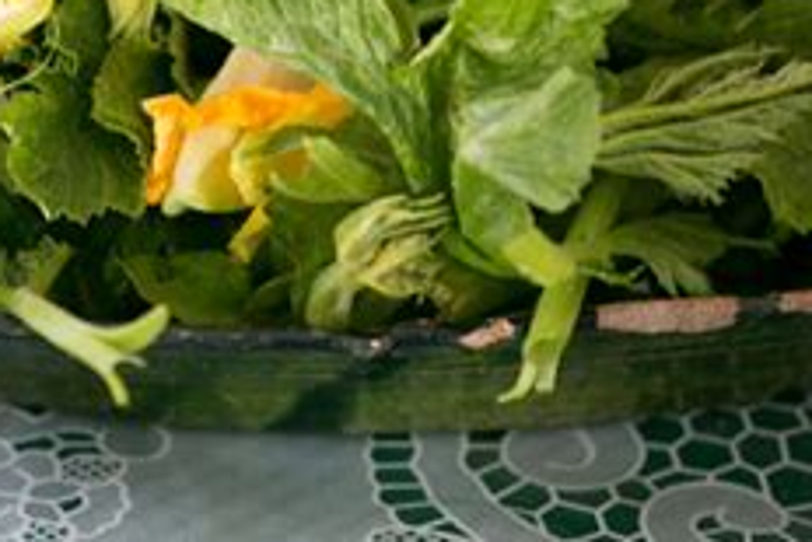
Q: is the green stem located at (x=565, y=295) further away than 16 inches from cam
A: Yes
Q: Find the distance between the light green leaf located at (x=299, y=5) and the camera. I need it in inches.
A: The distance between the camera and the light green leaf located at (x=299, y=5) comes out to 35.3 inches.
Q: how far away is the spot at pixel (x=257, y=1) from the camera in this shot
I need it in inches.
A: Relative to the camera, the spot at pixel (x=257, y=1) sits at a depth of 35.3 inches.
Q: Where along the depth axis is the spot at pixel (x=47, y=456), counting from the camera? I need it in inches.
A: Along the camera's viewing axis, the spot at pixel (x=47, y=456) is 37.9 inches out.
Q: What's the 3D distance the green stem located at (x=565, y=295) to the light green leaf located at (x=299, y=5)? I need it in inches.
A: Taking depth into account, the green stem located at (x=565, y=295) and the light green leaf located at (x=299, y=5) are 3.5 inches apart.
